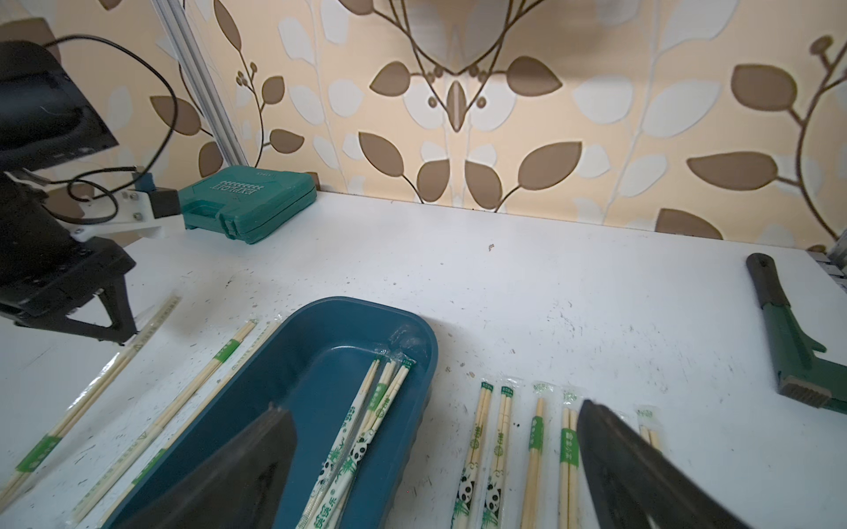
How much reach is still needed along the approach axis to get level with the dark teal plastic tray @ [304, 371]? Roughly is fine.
7 inches.
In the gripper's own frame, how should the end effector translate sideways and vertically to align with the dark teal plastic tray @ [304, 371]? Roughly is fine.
Left by 6 inches and down by 6 inches.
